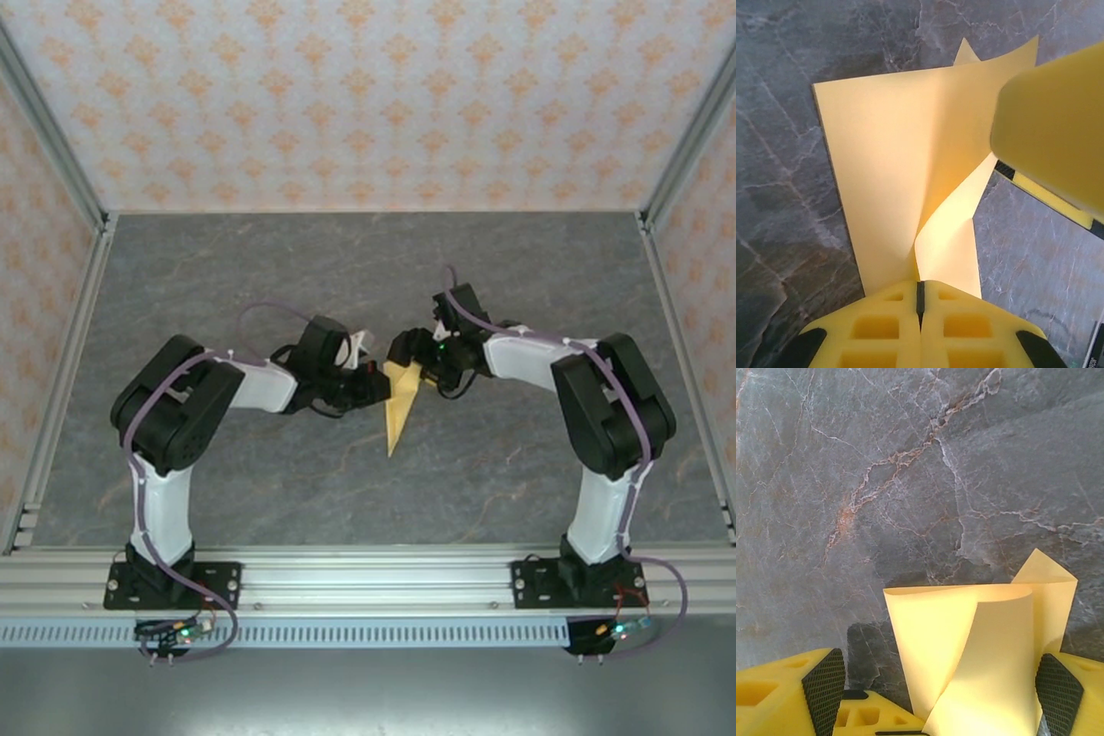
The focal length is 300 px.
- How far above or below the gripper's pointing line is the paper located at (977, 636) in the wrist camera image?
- Up: 0.6 centimetres
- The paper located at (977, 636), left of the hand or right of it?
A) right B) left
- A)
